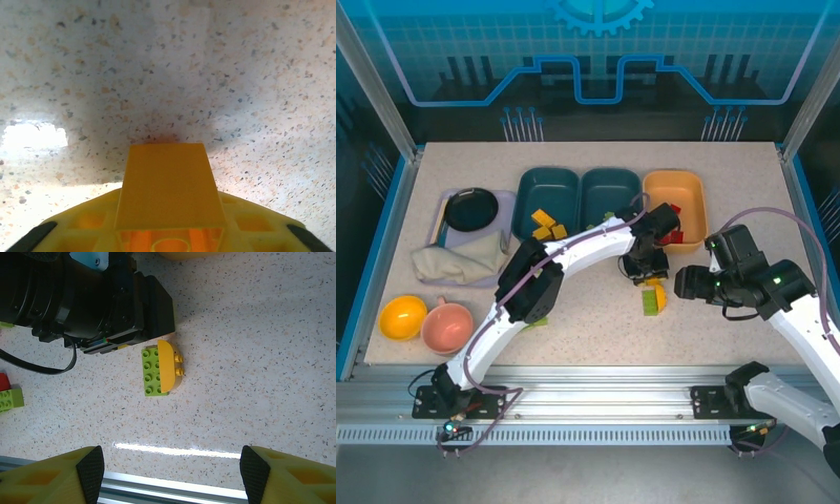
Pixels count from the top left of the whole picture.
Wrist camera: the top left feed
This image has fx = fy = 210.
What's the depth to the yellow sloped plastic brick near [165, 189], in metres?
About 0.071 m.
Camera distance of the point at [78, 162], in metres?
About 0.089 m.
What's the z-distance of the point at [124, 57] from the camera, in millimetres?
About 73 mm.
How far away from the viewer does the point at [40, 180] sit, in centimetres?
About 8.9 cm.
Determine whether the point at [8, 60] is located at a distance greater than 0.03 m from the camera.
Yep.
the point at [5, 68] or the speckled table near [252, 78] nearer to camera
The point at [5, 68].
